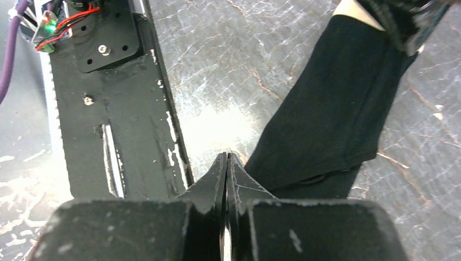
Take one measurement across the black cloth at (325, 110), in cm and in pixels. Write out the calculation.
Actual size ≈ 7.9 cm
Edge pixels: (291, 89), (377, 142)
Apparent size = √((377 - 291)² + (142 - 89)²) = 101 px
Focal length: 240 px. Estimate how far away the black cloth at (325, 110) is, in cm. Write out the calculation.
Distance from the camera = focal length × actual size / apparent size = 240 × 7.9 / 101 = 18.8 cm
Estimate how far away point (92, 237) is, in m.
0.031
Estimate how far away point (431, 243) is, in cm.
17.4
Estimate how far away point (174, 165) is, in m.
0.215
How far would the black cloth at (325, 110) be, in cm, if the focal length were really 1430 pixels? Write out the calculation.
Distance from the camera = focal length × actual size / apparent size = 1430 × 7.9 / 101 = 111.9 cm
